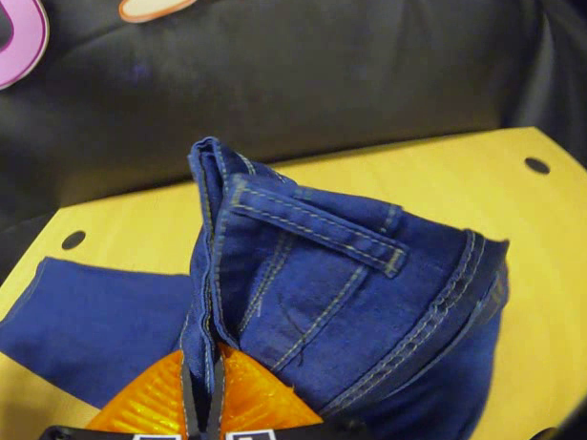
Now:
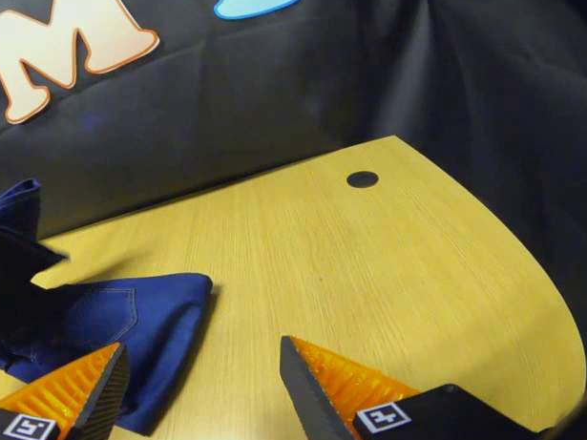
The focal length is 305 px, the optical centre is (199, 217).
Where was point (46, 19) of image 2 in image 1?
out of view
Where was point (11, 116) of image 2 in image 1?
[130, 12]
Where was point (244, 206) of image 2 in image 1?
[438, 173]
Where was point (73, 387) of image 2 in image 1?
on the gripper
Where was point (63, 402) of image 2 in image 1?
on the gripper
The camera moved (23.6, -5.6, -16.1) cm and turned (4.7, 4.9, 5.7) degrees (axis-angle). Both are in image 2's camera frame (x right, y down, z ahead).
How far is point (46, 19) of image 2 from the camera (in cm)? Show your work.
Same point in image 1: out of view, so can't triangulate
Depth ≈ 41.4 cm
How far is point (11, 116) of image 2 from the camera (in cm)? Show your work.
Same point in image 1: (130, 12)
Lens distortion: too large to triangulate
Depth ≈ 52.8 cm
